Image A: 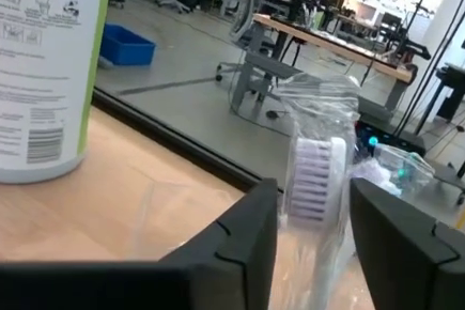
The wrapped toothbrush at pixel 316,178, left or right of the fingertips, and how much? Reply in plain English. The side offset from the fingertips to the wrapped toothbrush at pixel 316,178 works out to 0.002 metres to the right.
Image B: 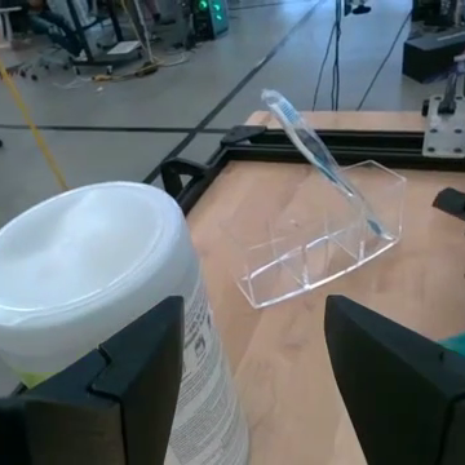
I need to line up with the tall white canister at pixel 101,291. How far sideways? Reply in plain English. The side-to-side move that centers the gripper on the tall white canister at pixel 101,291 is 0.055 metres to the left.
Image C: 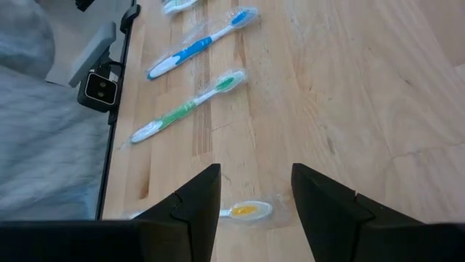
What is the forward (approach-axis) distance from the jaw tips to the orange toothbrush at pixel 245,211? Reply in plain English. In the gripper's forward direction, the gap from the tips to the orange toothbrush at pixel 245,211 measures 0.056 metres.
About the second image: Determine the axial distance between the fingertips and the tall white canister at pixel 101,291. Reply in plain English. The fingertips would draw even with the tall white canister at pixel 101,291 after a forward move of 0.051 metres.
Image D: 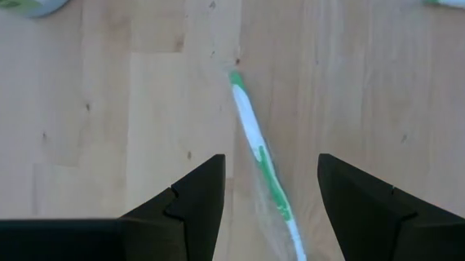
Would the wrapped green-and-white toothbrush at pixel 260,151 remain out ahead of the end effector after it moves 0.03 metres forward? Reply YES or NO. YES
